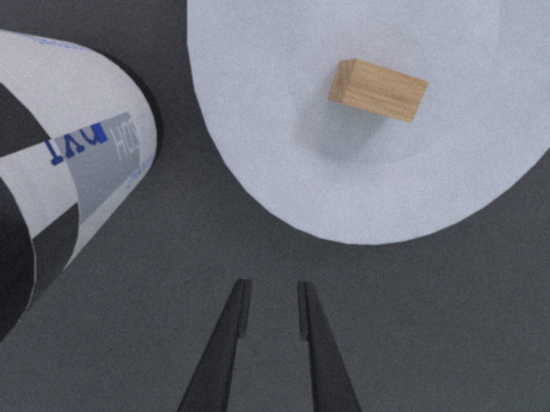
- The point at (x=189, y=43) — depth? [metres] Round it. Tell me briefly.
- 0.11 metres, roughly.
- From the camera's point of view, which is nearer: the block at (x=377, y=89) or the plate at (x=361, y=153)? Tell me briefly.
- It's the block.
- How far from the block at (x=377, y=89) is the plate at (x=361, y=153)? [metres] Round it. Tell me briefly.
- 0.04 metres or so.
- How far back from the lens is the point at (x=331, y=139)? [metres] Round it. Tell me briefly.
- It's 0.15 metres away.
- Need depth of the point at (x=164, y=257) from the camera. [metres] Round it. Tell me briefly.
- The camera is 0.17 metres from the point at (x=164, y=257).
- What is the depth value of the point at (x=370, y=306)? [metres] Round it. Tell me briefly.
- About 0.21 metres.
